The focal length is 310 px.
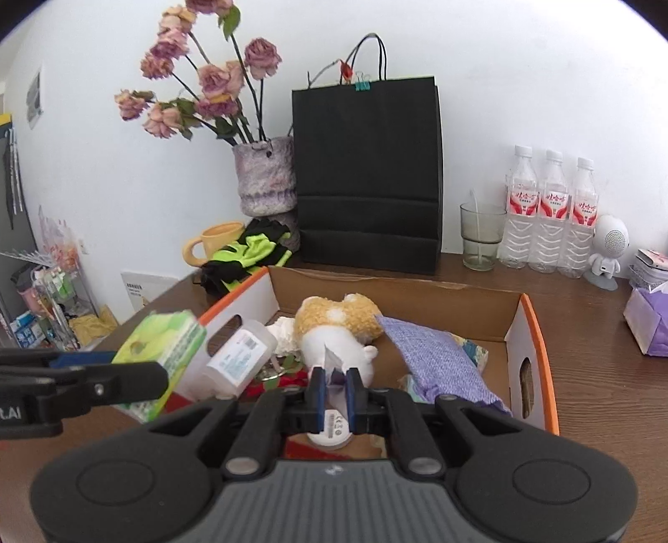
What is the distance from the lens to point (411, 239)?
49.3 cm

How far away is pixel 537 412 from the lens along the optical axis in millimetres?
186

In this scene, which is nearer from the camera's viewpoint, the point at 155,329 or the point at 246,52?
the point at 155,329

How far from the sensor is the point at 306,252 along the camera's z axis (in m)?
0.581

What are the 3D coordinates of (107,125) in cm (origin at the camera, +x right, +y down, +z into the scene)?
(-81.8, -63.3, 75.4)

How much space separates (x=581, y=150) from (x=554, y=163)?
3.20 inches

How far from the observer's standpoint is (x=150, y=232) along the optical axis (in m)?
0.922

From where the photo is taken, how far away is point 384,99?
0.403 metres

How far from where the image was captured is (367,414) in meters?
0.091

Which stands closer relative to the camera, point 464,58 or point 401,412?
point 401,412

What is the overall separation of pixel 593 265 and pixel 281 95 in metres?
0.714

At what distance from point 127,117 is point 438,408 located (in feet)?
2.370

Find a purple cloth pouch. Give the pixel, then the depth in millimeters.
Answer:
(434, 359), 226 millimeters

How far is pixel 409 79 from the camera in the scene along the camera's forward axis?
367 mm

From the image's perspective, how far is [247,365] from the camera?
0.895 feet

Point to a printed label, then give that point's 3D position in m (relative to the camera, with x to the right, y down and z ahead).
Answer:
[334, 426], at (-0.001, 0.107, 0.252)

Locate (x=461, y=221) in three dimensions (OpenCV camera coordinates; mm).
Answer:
(220, -141, 501)

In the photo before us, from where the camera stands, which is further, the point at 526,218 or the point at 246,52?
the point at 526,218

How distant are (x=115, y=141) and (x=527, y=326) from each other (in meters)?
1.243

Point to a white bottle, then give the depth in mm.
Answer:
(238, 359), 270 mm
